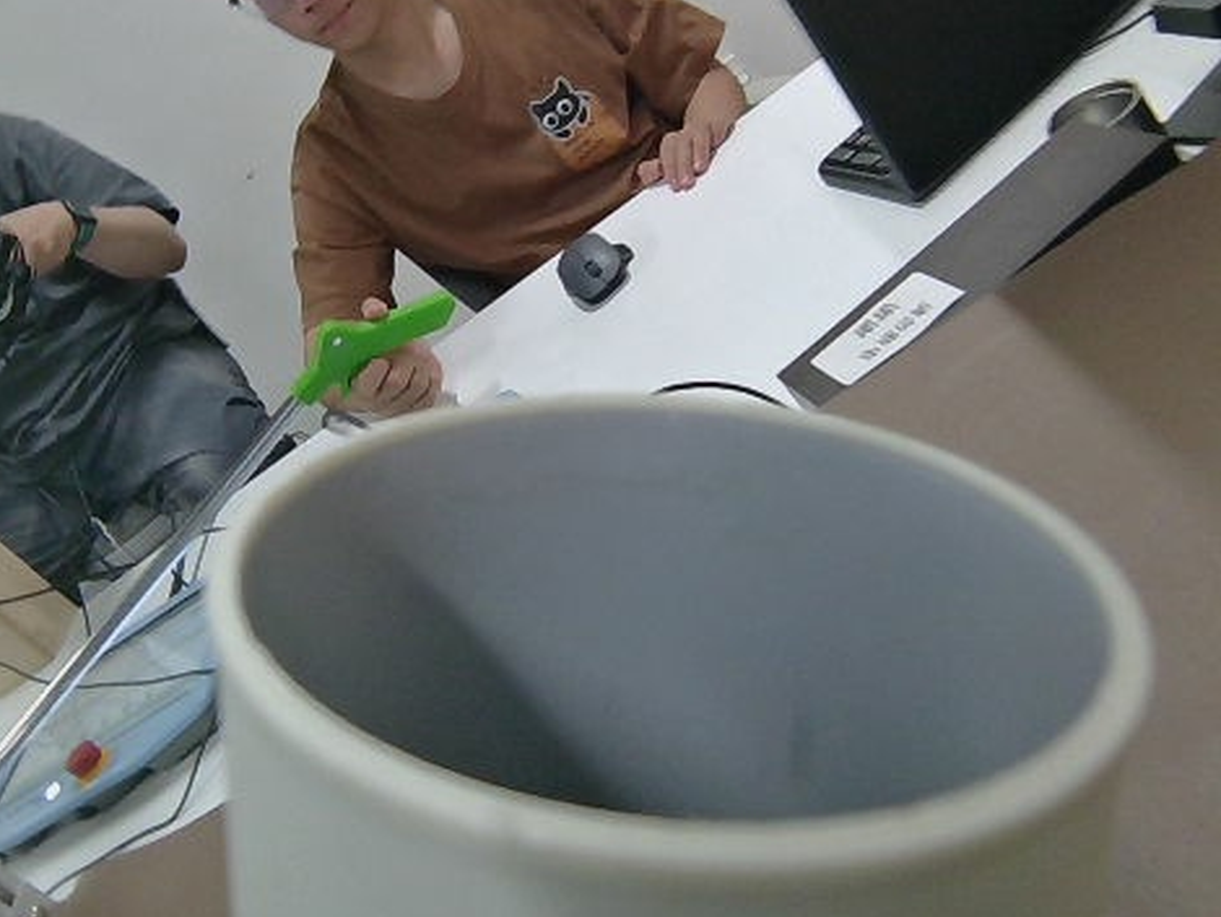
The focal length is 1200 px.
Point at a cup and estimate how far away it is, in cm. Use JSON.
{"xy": [616, 661], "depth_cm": 15.1}
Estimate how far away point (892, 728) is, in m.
0.143
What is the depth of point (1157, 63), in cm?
75.8
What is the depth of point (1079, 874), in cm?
9.8
